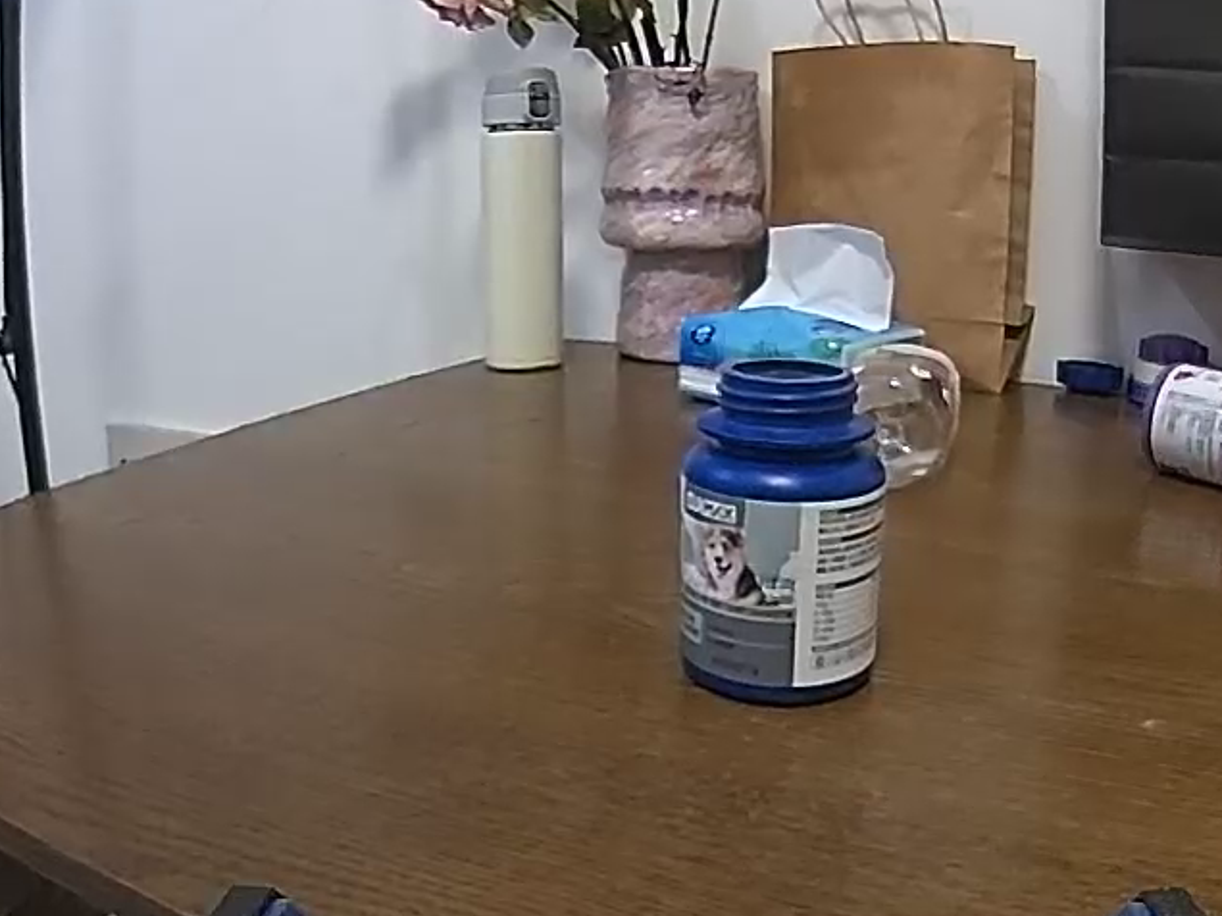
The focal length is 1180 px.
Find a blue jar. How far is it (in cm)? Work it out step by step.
Location: (786, 487)
Edges: (783, 360), (783, 703)
Span in the image = 703 − 360 = 343 px
True span ≈ 10.3 cm
Distance from the camera = focal length × true span / span in the image = 1180 × 10.3 / 343 = 35.4 cm
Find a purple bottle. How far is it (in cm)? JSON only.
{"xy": [1213, 426], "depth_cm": 58.5}
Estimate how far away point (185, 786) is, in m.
0.31
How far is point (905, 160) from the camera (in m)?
0.84
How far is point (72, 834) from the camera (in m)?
0.28
